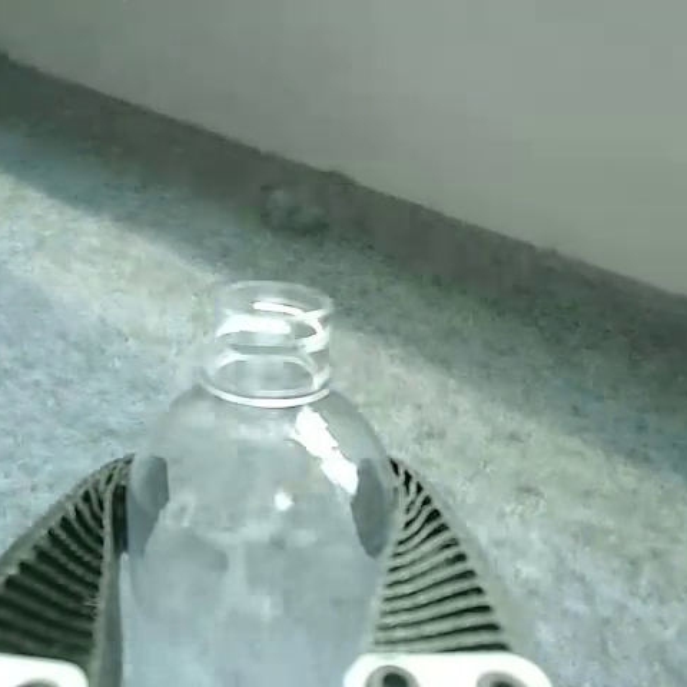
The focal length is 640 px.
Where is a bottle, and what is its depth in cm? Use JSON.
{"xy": [258, 493], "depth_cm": 10.6}
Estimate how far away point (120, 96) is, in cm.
54.8
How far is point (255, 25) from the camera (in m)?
0.450
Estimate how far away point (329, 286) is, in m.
0.354
